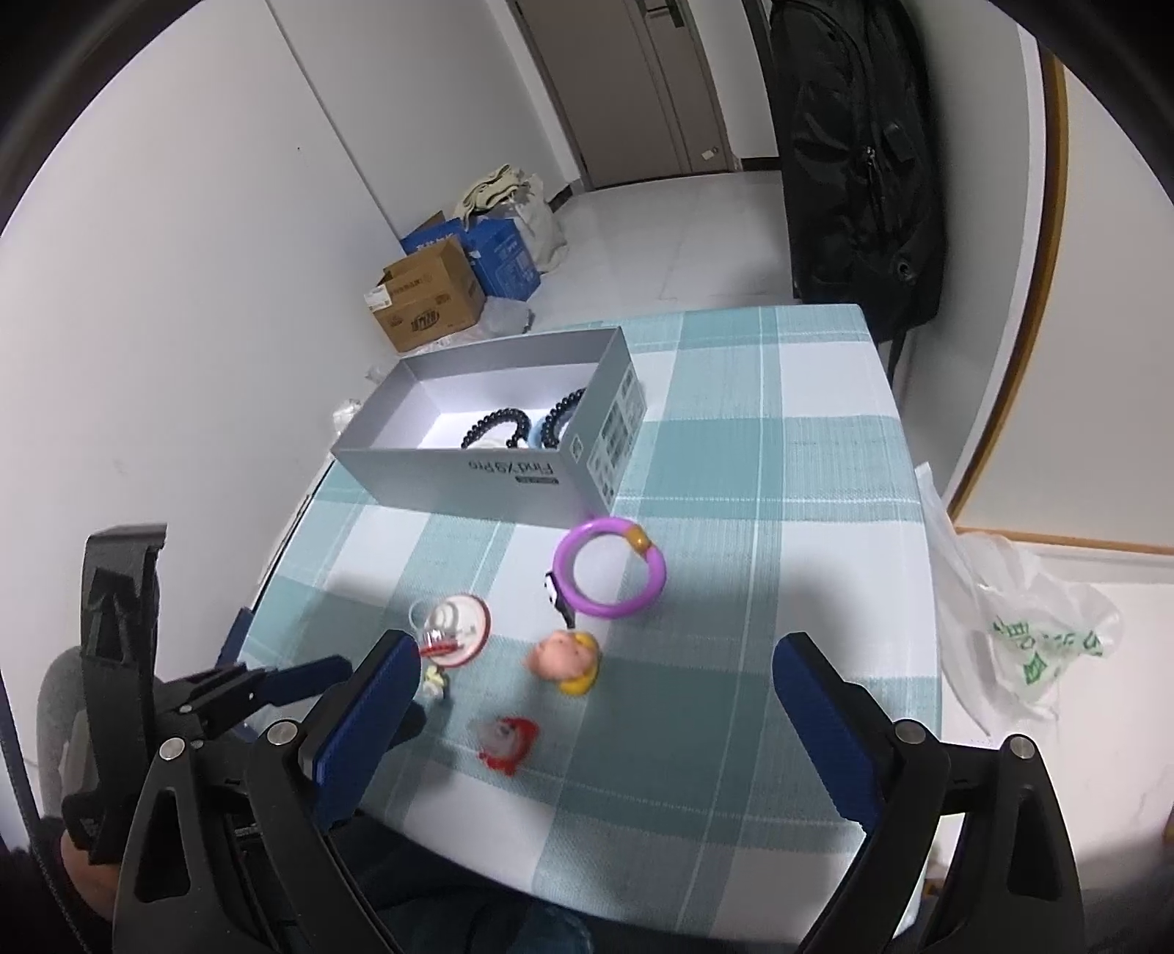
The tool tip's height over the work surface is 6.5 centimetres.
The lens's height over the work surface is 18.4 centimetres.
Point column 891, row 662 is 0.0 centimetres above the work surface.
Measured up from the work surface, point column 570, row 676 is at 1.5 centimetres.
